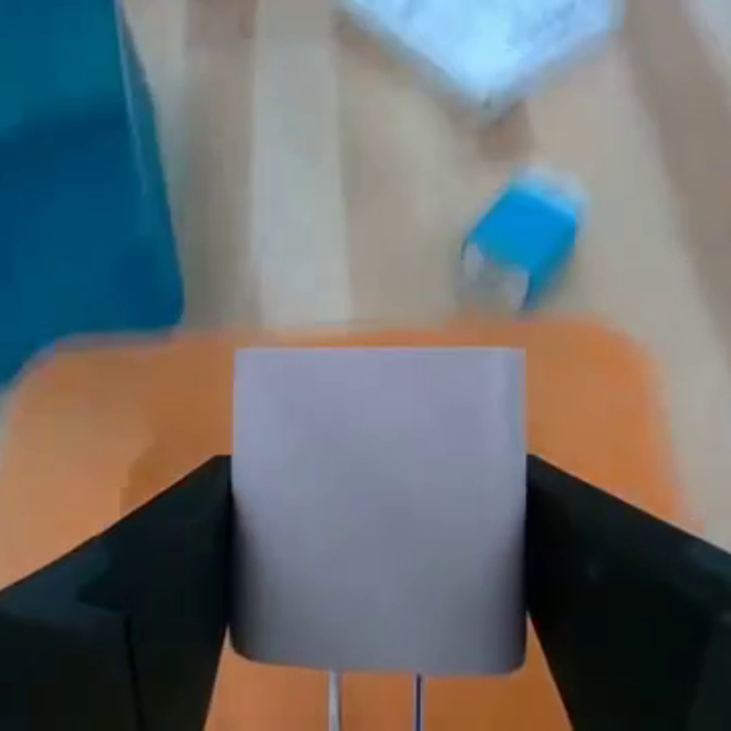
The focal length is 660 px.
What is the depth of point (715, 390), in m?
0.233
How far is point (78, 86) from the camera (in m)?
0.347
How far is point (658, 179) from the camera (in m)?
0.278
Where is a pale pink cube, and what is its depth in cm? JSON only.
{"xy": [374, 506], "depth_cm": 8.7}
